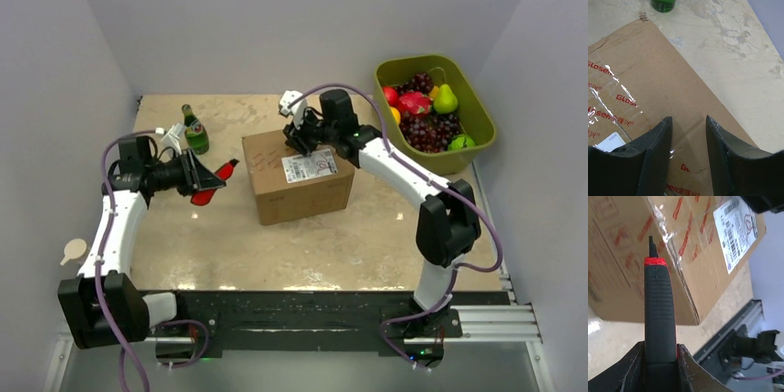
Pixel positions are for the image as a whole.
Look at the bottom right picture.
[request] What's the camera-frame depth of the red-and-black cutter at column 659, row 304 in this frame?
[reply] 0.12 m
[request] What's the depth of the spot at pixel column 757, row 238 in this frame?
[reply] 0.36 m
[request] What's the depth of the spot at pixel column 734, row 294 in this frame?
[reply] 0.74 m
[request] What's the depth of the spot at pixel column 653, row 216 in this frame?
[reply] 0.18 m
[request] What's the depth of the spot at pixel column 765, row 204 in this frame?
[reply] 0.26 m
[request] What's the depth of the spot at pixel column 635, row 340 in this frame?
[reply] 0.39 m
